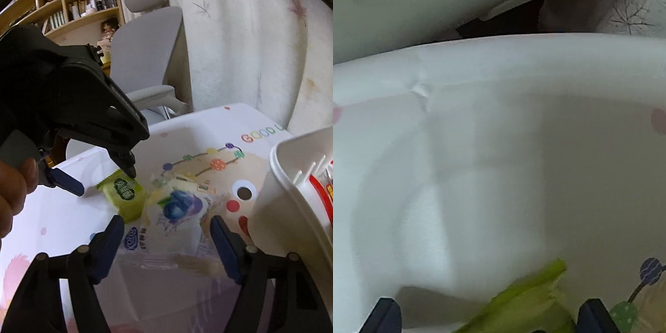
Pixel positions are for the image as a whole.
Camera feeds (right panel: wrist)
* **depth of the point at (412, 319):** 116 millimeters
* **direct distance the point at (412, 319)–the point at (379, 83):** 96 millimeters
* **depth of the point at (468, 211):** 126 millimeters
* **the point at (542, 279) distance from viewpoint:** 114 millimeters
